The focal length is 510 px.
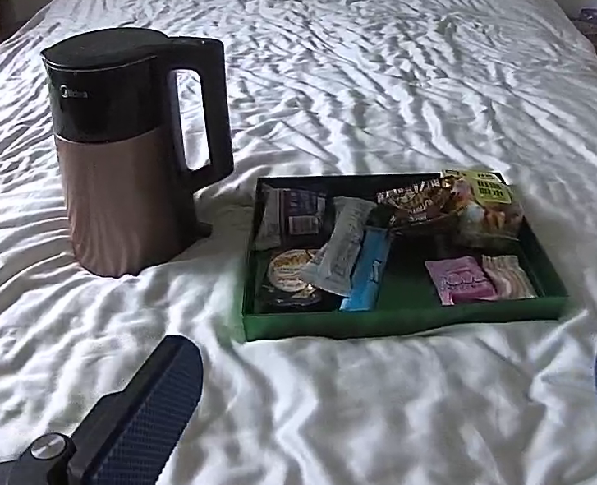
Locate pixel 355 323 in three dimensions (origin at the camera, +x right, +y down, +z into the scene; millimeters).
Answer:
(48, 71, 436)

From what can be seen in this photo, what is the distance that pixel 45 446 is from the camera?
81 millimetres

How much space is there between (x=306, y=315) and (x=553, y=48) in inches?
39.69

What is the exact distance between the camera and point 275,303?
461 millimetres

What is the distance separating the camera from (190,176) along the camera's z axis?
1.712ft

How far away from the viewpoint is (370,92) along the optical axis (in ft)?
2.727

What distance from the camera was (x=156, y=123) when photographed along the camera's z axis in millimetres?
469

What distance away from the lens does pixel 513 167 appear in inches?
24.48

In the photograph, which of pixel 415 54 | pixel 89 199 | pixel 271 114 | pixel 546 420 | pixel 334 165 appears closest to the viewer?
pixel 546 420

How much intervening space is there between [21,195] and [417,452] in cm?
58.6

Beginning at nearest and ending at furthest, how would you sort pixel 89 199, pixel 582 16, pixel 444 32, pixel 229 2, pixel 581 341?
pixel 581 341
pixel 89 199
pixel 444 32
pixel 229 2
pixel 582 16

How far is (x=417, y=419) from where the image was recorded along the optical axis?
364 millimetres

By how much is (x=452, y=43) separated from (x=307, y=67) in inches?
14.50

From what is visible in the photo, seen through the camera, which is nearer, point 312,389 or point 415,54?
point 312,389

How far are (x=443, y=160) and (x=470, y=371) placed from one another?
0.338 meters

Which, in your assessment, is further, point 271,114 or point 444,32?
point 444,32

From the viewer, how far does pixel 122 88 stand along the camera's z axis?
42.4 cm

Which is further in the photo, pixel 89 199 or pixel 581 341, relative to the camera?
pixel 89 199

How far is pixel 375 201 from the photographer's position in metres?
0.595

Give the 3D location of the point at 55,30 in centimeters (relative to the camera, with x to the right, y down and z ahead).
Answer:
(-71.0, -55.9, 121.9)

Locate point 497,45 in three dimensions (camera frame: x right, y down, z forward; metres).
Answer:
(0.469, -0.475, 1.087)

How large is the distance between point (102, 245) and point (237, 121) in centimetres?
31.9

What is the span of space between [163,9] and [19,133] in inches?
27.95
